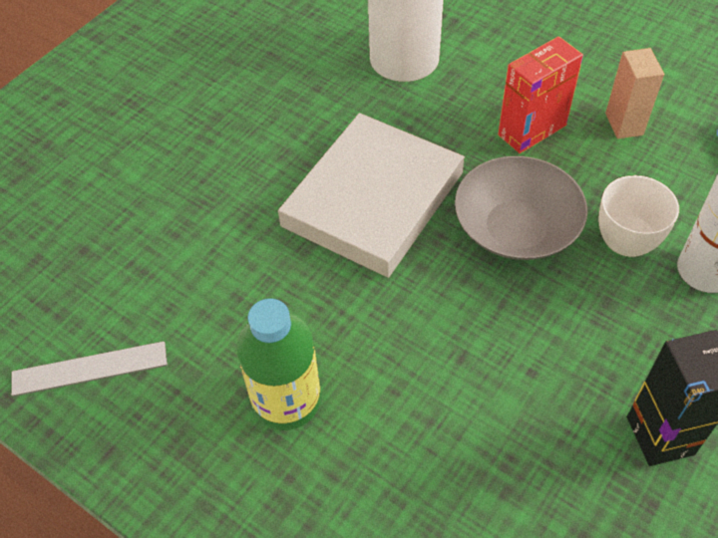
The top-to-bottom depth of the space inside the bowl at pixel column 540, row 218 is 0.030 meters.
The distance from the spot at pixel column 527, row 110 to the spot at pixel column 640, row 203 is 0.143 meters.
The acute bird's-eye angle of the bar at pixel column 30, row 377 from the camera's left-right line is 12 degrees.
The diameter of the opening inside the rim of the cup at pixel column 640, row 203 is 0.066 meters.
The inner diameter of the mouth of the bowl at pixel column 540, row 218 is 0.121 meters.
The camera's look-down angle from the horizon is 55 degrees.
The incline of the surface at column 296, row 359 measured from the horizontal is 58 degrees.
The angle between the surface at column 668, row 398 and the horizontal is 90 degrees.
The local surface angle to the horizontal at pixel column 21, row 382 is 0 degrees.
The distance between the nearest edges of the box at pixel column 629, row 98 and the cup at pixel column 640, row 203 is 0.095 meters.
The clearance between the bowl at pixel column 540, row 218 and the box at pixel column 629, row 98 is 0.102 meters.
